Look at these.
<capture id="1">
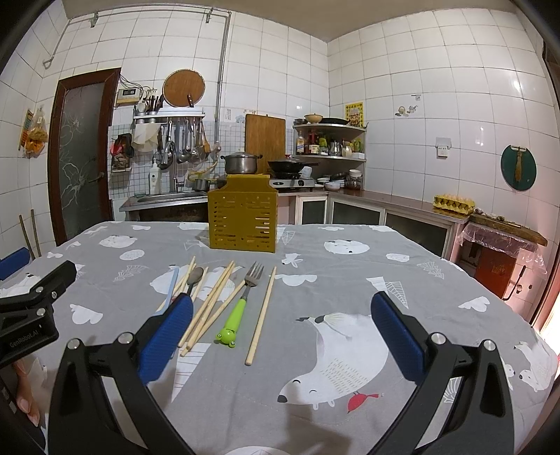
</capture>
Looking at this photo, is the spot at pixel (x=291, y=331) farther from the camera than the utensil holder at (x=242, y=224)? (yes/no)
No
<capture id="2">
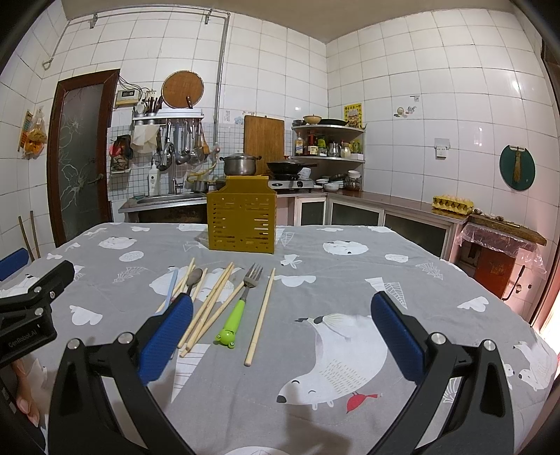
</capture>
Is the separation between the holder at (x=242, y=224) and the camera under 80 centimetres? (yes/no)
Yes
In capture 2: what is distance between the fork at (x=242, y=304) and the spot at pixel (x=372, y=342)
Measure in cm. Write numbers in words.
Seventeen centimetres
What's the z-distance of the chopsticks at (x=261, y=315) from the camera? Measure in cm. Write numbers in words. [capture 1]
Twenty-five centimetres
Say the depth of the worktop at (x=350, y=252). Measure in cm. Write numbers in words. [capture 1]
Forty-seven centimetres
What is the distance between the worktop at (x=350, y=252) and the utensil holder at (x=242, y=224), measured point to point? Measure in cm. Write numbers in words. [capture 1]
Twenty-five centimetres
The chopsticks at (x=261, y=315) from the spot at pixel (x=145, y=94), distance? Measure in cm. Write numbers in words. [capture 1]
One hundred eighty-five centimetres
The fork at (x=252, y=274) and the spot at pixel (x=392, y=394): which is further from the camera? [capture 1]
The fork at (x=252, y=274)
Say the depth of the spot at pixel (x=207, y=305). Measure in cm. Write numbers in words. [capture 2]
Twenty-seven centimetres
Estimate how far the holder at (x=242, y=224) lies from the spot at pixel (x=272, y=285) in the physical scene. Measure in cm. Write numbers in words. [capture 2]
Eighteen centimetres
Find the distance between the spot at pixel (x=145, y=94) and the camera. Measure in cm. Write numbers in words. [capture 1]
One hundred twenty-one centimetres
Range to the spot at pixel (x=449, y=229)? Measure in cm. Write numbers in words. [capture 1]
Ninety-four centimetres
